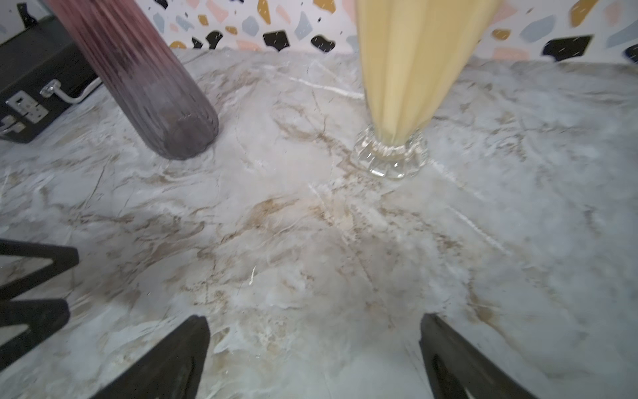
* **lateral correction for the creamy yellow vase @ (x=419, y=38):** right
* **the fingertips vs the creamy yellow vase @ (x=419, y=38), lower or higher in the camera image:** lower
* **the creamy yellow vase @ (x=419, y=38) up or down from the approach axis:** up
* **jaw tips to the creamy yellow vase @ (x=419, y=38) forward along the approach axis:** 0.113 m
